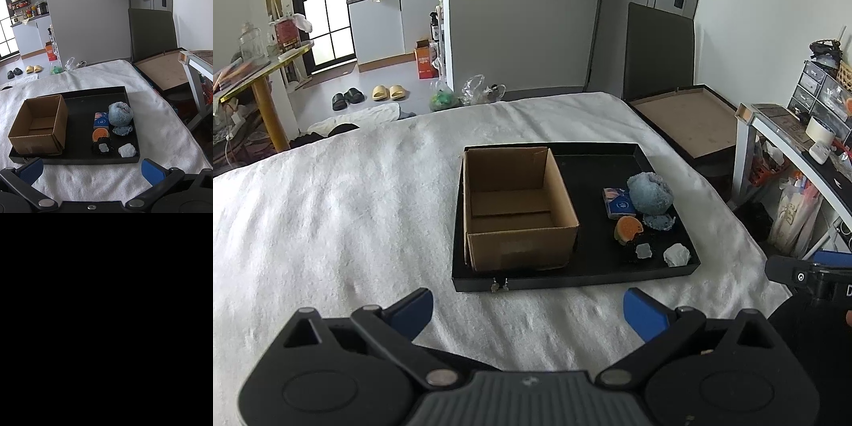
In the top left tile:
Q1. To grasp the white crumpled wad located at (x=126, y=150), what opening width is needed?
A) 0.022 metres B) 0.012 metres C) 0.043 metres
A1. C

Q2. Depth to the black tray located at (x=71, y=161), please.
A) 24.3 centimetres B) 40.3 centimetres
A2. B

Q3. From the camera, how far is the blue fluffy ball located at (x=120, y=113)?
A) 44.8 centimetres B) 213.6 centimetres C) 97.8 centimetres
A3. A

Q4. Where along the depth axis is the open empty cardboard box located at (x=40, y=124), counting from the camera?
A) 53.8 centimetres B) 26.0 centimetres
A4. A

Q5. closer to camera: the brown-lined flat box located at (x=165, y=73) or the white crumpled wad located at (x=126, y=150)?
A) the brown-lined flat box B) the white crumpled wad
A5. B

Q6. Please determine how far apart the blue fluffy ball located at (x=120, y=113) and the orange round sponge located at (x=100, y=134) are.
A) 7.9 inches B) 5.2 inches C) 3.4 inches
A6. C

